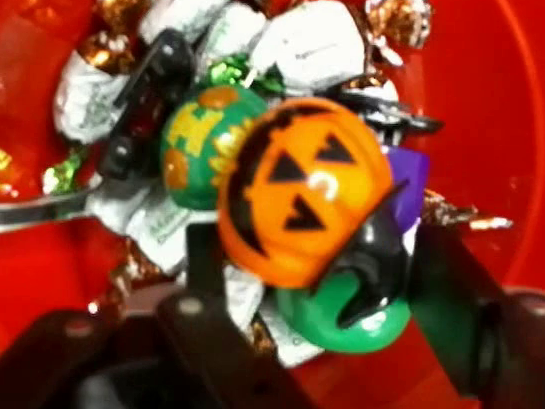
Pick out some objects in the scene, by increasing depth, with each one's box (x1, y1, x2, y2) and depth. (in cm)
- green ball: [161, 85, 268, 211]; 15.7 cm
- green ball: [277, 272, 411, 354]; 16.6 cm
- wrapped candy: [202, 54, 285, 97]; 17.2 cm
- wrapped candy: [196, 3, 267, 80]; 17.3 cm
- wrapped candy: [124, 187, 216, 274]; 17.7 cm
- wrapped candy: [86, 180, 153, 235]; 17.8 cm
- wrapped candy: [53, 33, 135, 144]; 17.9 cm
- wrapped candy: [42, 146, 88, 196]; 18.2 cm

